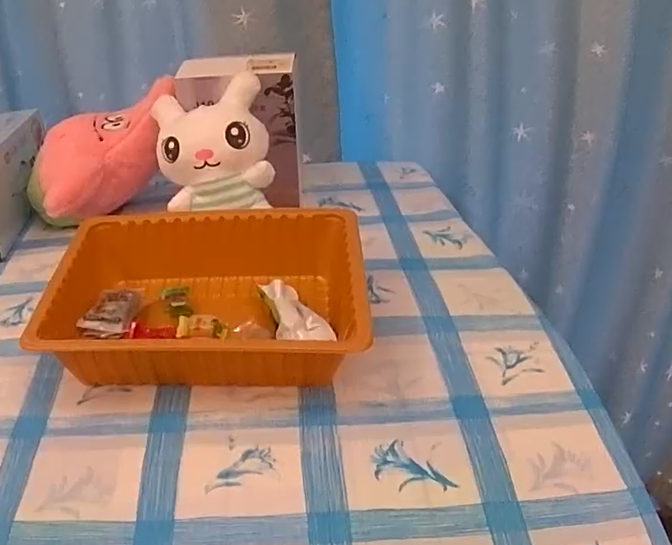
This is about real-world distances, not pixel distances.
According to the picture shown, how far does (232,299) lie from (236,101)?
22.5 centimetres

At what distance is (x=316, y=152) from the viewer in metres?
0.987

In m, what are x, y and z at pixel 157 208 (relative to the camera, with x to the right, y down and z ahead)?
(-0.227, -0.087, 0.837)

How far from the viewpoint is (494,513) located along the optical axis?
0.417 meters

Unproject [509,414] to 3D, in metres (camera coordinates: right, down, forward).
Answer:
(0.139, 0.106, 0.504)

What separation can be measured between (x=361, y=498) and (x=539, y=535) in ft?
0.409

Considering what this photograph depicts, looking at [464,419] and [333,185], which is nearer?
[464,419]

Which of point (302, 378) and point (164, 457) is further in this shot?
point (302, 378)

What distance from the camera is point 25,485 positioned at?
16.59 inches

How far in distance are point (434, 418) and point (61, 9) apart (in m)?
0.820

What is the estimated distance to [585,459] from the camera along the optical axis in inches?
18.16

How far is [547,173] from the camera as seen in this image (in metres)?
0.945

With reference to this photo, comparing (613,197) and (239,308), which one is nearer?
(239,308)

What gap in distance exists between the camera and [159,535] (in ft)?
1.288

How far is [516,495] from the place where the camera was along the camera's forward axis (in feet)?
1.417

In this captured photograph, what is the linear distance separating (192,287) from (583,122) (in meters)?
0.596

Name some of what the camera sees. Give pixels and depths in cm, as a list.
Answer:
- white rabbit plush (216, 153): 67.9 cm
- orange tray (344, 268): 58.7 cm
- silvery wrapper (296, 317): 55.6 cm
- pink plush (97, 167): 74.2 cm

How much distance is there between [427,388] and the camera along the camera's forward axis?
1.741 ft
